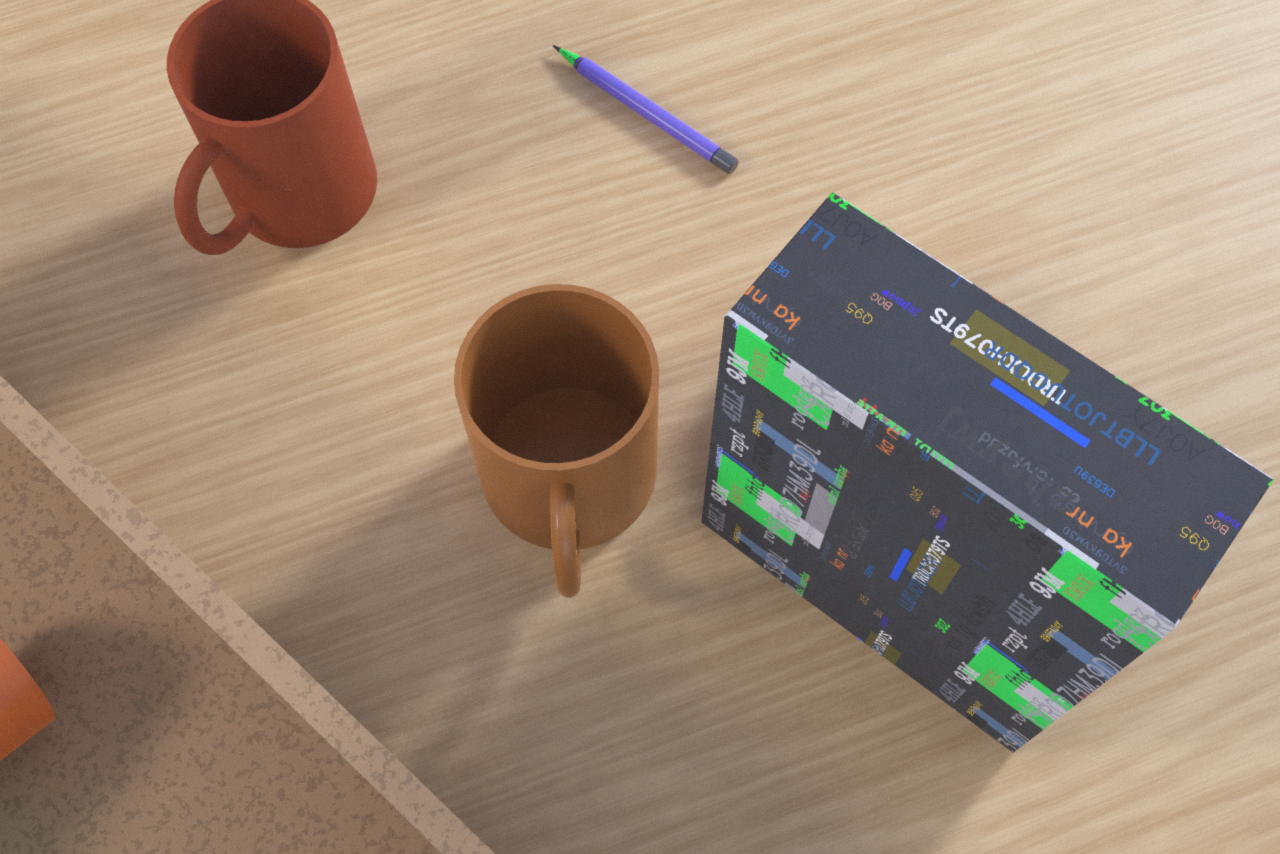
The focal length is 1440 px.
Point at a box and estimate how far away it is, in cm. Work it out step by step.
Position in the image: (957, 477)
Edge pixels: (722, 336), (1168, 632)
Apparent span = √((1168 − 722)² + (632 − 336)²) = 535 px
Real span ≈ 17.1 cm
Distance from the camera = focal length × real span ÷ apparent span = 1440 × 17.1 ÷ 535 = 46.0 cm
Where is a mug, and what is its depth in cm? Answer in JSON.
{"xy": [561, 408], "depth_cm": 68.7}
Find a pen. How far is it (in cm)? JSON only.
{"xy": [651, 111], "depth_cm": 74.8}
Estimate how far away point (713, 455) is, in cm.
58.8
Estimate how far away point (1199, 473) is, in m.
0.455
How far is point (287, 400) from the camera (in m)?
0.694
